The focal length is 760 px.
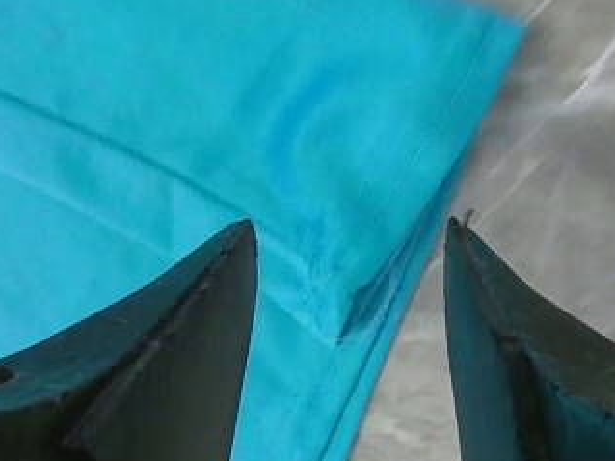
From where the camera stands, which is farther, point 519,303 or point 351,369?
point 351,369

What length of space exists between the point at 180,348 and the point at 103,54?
0.486ft

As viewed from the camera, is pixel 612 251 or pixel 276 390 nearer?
pixel 612 251

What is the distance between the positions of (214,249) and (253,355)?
0.14 metres

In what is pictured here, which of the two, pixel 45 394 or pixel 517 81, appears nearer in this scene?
pixel 45 394

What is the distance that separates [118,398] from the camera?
77mm

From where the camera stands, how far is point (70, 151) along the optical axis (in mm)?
243

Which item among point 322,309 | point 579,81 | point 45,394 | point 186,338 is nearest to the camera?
point 45,394

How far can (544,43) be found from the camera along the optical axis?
204 millimetres

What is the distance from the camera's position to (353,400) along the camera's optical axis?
0.26m

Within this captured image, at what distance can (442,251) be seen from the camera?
234 mm

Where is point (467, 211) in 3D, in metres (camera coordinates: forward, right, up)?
(0.228, 0.049, 0.006)

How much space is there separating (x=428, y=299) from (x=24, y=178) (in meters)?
0.14

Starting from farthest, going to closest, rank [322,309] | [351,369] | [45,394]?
[351,369]
[322,309]
[45,394]

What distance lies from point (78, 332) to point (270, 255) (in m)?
0.14

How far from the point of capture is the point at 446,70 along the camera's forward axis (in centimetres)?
20.4

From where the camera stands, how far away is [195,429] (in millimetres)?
108

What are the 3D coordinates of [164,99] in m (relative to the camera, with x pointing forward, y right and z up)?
(0.227, -0.042, 0.039)

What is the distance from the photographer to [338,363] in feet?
0.84

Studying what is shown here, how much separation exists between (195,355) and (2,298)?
187 mm

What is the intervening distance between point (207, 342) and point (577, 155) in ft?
0.47

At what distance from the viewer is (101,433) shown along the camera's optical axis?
73mm

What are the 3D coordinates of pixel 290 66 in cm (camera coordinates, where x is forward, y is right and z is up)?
(21.4, -0.5, 4.7)
